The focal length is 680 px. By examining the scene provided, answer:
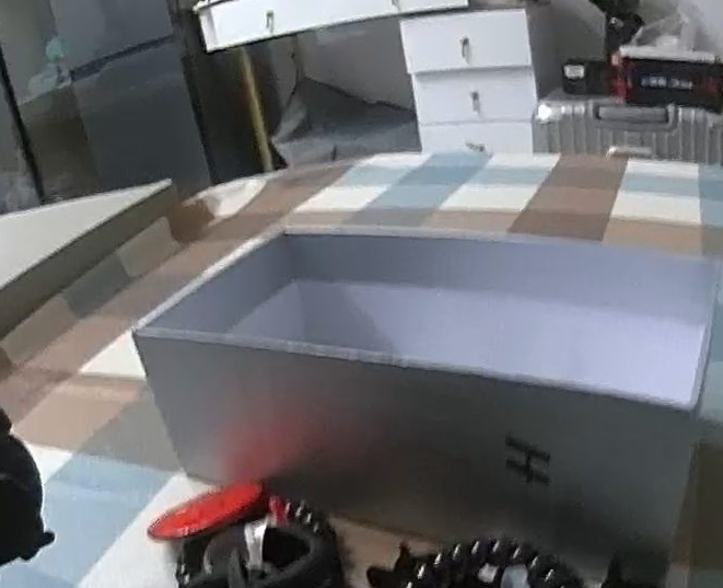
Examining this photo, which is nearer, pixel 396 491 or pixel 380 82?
pixel 396 491

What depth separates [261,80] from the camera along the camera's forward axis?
2226 mm

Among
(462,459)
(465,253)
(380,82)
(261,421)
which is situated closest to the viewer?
(462,459)

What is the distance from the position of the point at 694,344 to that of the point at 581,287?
47 millimetres

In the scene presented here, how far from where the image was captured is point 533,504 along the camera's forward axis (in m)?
0.17

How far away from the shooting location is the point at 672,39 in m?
1.58

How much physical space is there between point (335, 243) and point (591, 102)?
1.32 m

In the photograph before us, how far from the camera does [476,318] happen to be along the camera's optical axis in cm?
26.8

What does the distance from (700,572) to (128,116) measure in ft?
7.46

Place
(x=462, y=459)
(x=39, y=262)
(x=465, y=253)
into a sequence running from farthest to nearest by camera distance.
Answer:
1. (x=39, y=262)
2. (x=465, y=253)
3. (x=462, y=459)

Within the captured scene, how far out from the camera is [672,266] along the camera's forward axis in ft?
0.72

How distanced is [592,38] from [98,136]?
64.10 inches

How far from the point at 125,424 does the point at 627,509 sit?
0.23 m

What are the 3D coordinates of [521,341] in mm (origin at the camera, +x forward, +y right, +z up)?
(262, 63, -17)

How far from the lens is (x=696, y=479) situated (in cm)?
20.3

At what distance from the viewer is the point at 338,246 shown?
0.28 meters

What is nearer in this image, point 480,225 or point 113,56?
point 480,225

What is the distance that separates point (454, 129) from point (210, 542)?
5.709 feet

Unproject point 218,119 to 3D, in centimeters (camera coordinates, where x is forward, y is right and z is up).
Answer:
(214.5, -46.0, 58.8)

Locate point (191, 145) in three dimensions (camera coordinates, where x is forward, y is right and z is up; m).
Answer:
(2.118, -0.538, 0.502)

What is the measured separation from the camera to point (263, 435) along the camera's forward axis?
0.694 feet

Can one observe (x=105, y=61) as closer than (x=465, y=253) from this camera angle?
No

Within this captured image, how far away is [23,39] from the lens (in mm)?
2280
